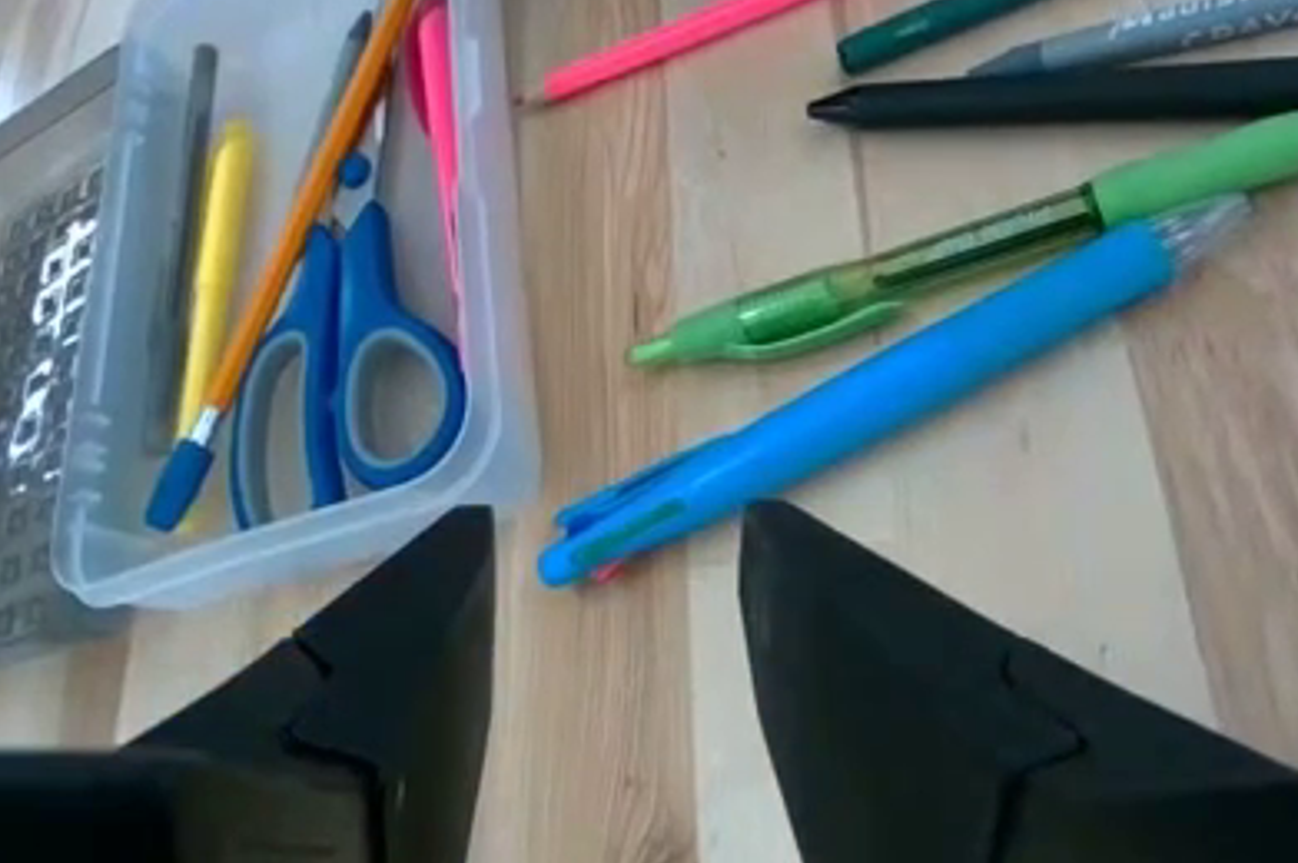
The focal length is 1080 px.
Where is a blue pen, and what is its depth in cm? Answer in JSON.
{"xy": [957, 356], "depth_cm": 19.6}
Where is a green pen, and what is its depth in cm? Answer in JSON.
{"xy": [844, 297], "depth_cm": 21.8}
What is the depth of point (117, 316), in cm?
31.4
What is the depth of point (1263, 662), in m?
0.163
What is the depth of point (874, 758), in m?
0.074
